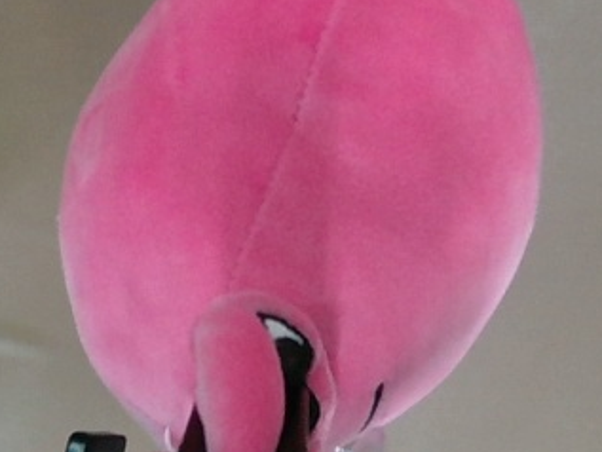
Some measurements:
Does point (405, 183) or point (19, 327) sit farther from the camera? Point (19, 327)
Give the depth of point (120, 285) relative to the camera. 17.1 centimetres
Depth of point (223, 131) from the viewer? 17.4 centimetres
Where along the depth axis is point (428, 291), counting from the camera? 18.0 centimetres
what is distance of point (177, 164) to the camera 17.3 centimetres
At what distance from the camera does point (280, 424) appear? 13.8 centimetres
